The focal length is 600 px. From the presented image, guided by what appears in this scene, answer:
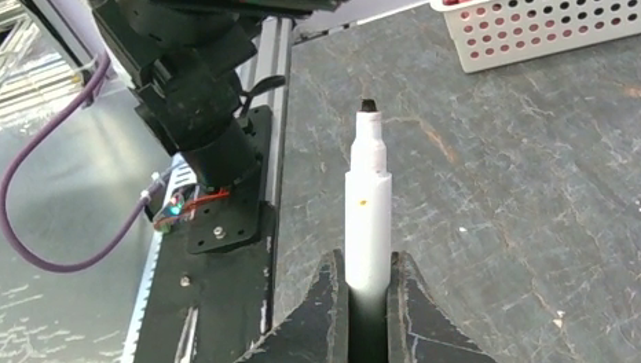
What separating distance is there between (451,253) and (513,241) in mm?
48

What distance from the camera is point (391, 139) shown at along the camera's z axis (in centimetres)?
57.1

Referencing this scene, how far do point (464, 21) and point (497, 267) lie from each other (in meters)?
0.246

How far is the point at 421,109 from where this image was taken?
585mm

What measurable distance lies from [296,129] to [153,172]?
0.552ft

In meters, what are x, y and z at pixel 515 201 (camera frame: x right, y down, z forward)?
(0.156, 0.016, 0.462)

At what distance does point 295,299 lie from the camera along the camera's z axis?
478 millimetres

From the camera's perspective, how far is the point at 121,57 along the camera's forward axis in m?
0.313

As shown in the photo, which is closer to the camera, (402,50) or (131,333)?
(131,333)

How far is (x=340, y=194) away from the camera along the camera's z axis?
544 mm

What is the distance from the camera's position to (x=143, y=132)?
0.747 meters

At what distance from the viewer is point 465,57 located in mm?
579

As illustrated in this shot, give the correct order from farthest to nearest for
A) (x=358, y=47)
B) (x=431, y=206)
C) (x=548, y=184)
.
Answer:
(x=358, y=47) > (x=431, y=206) > (x=548, y=184)

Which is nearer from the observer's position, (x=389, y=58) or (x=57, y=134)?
(x=389, y=58)

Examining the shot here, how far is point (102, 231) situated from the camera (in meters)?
0.636

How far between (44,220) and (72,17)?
11.58 inches

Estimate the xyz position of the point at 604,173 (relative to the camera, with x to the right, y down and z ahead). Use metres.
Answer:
(0.223, -0.006, 0.446)

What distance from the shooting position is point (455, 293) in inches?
16.67

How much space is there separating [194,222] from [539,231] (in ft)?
1.037

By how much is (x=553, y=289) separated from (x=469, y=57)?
26.9 centimetres

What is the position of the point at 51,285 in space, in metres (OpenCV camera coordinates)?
(-0.260, 0.102, 0.602)

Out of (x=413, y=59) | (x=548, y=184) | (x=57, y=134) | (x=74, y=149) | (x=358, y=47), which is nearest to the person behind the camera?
(x=548, y=184)
